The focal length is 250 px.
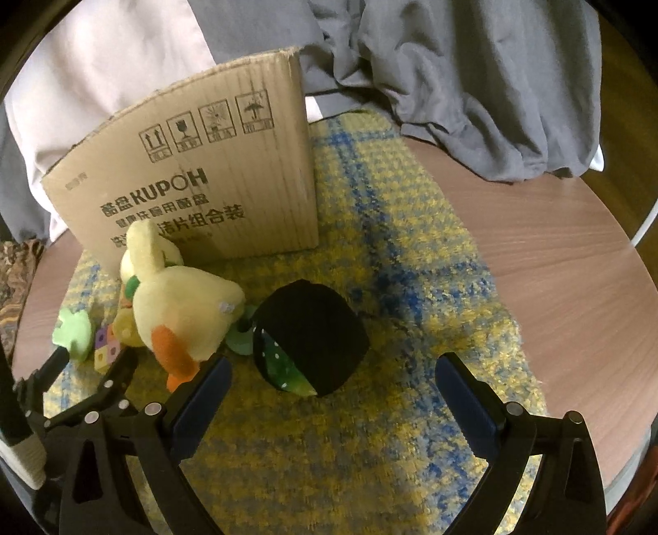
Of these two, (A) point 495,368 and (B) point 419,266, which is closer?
(A) point 495,368

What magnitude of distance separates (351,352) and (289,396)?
0.189ft

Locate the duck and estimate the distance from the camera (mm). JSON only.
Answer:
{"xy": [181, 312], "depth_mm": 112}

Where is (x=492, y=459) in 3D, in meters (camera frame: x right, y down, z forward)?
(0.049, 0.054, 0.051)

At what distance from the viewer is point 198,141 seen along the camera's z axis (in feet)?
0.367

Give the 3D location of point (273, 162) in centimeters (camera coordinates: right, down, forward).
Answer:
(-3.5, -7.0, 13.4)

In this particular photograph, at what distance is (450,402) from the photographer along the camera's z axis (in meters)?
0.087

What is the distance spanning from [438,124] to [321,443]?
39.5 centimetres

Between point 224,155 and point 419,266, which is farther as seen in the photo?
point 419,266

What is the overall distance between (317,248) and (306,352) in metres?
0.117

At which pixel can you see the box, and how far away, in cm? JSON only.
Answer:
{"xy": [197, 185], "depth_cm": 13.7}

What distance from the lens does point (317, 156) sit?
302mm

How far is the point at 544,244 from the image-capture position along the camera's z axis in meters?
0.208

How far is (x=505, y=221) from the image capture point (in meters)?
0.227

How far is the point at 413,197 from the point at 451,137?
0.159m

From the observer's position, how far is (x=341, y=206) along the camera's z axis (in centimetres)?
24.0

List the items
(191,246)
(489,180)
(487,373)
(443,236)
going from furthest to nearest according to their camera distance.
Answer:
(489,180)
(443,236)
(191,246)
(487,373)

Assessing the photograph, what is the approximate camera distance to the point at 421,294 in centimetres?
17.7

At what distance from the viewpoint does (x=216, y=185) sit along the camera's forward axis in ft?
0.460

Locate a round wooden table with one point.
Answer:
(555,247)
